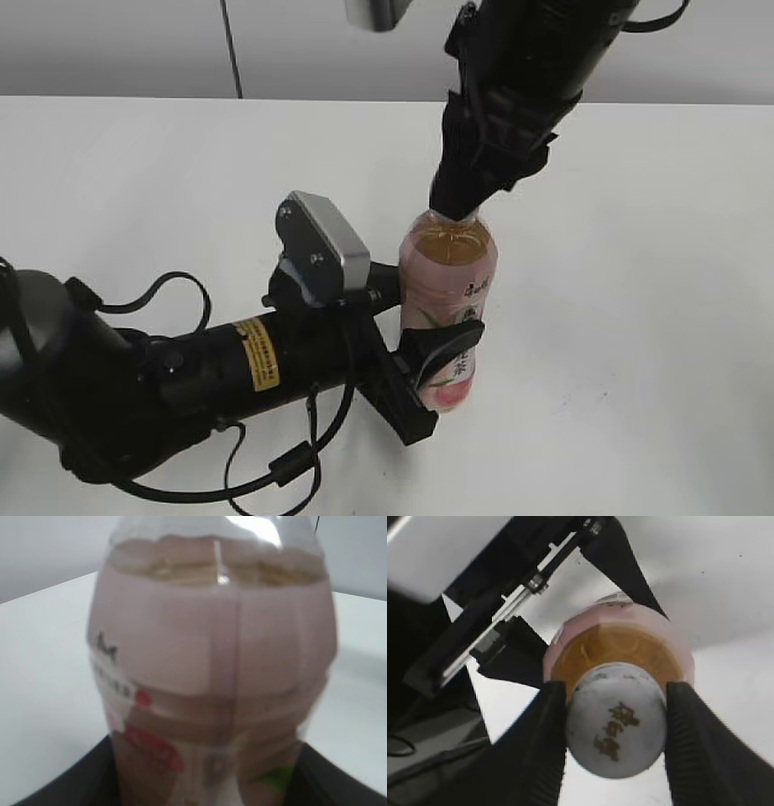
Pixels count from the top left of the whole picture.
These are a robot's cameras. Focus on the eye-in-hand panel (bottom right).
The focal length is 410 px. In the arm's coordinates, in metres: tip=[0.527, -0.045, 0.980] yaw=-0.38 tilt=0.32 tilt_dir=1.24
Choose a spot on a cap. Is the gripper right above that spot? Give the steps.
Cap: pixel (615, 721)
Where the gripper would land: (617, 714)
Gap right in the picture ≈ 0.000 m
Gap up in the picture ≈ 0.005 m
Picture right, in the arm's axes = (cos(yaw), sin(yaw)) = (cos(-0.38), sin(-0.38)) = (0.929, -0.371)
Picture up, in the arm's axes = (-sin(yaw), cos(yaw)) = (0.371, 0.929)
Move = gap right × picture right + gap up × picture up = 0.000 × (0.929, -0.371) + 0.005 × (0.371, 0.929) = (0.002, 0.005) m
Goal = tip + move = (0.527, -0.045) + (0.002, 0.005) = (0.529, -0.040) m
Distance to move = √(0.002² + 0.005²) = 0.005 m
Lined up (within 0.02 m)? 0.005 < 0.02, so yes
